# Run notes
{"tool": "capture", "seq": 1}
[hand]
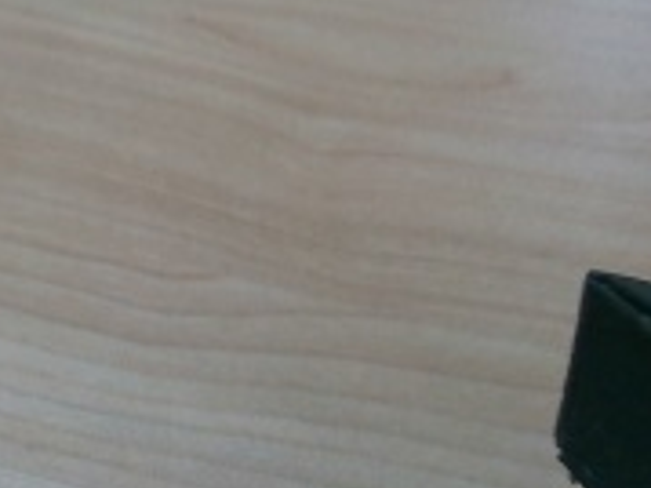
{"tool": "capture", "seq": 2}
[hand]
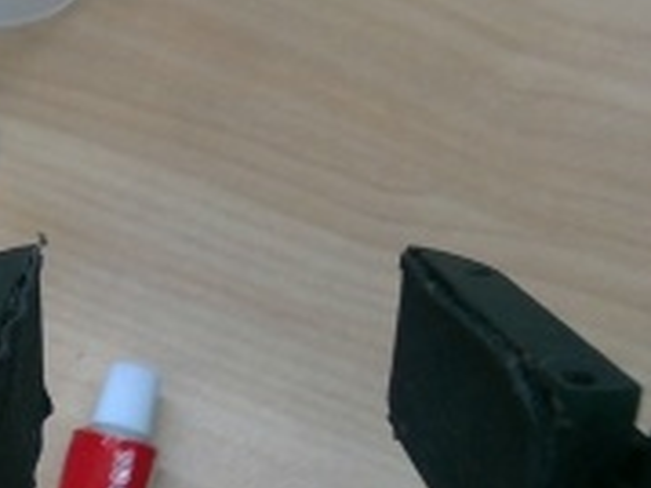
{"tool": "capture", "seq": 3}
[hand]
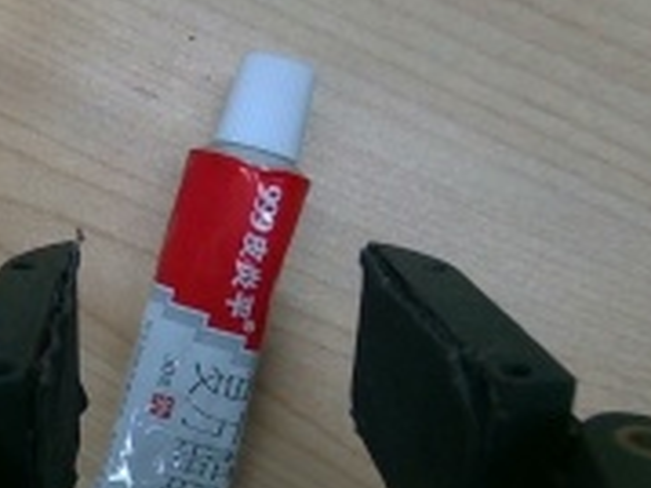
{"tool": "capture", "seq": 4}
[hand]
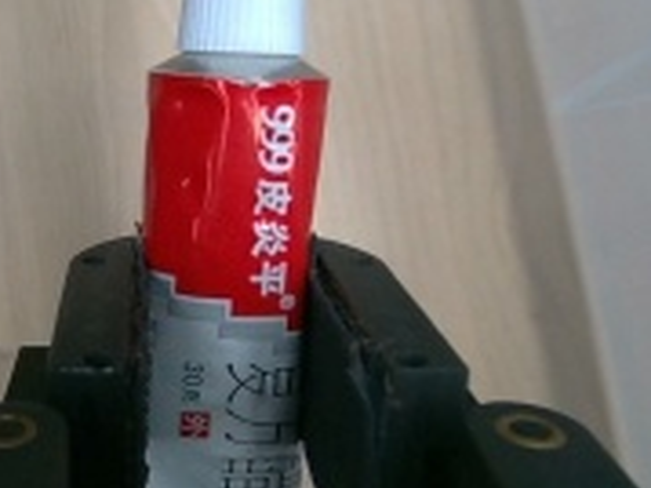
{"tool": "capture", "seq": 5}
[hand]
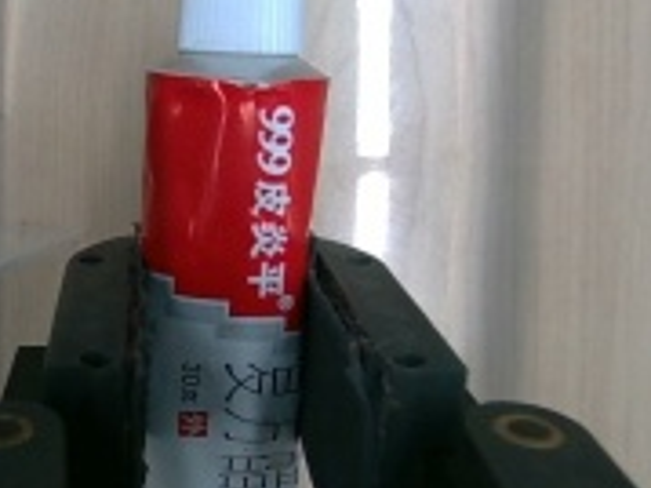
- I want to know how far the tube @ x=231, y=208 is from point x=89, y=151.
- 5.9 centimetres
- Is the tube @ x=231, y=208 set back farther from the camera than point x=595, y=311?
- no
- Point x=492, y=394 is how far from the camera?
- 15.5 centimetres
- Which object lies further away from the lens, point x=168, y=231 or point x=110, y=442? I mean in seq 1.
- point x=168, y=231
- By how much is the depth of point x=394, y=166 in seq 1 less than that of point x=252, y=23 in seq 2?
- 4.4 centimetres
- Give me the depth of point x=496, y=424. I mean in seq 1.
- 17.4 centimetres
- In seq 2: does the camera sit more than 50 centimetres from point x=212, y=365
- no
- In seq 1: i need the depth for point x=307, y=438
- 16.5 centimetres
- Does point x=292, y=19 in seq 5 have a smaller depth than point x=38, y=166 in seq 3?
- yes
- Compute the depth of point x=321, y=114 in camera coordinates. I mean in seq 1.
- 22.9 centimetres
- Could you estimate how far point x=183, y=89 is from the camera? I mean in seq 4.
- 8.8 centimetres
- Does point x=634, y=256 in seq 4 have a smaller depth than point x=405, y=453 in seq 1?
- no
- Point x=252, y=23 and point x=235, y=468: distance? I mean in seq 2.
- 14.5 centimetres
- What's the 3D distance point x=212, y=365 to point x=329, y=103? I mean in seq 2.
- 9.3 centimetres
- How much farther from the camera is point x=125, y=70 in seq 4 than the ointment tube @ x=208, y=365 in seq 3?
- 9.3 centimetres
